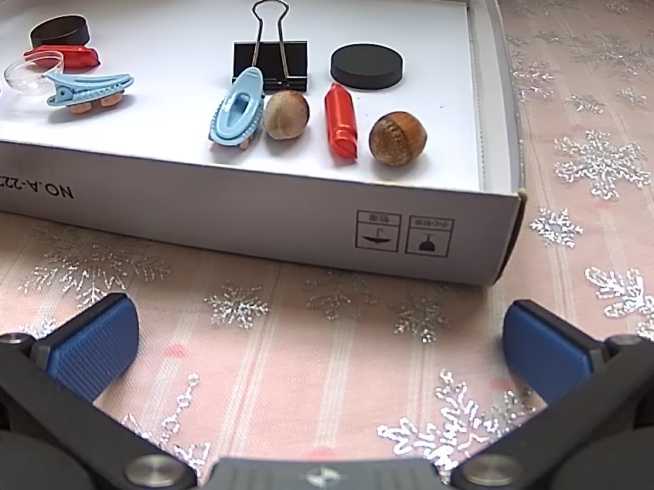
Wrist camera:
Input: If the photo were rotated 180 degrees, which side of the black puck would the blue clip at [236, 117] be on, right or left?
Output: right
Input: From the camera's view, would pushing the black puck on its right side make it slide toward the blue clip at [236, 117]?
Output: yes
Input: Which half, bottom or top, does the shallow white cardboard tray at [178, 208] occupy after the frame is given a three-quarter turn anticlockwise?
Output: top
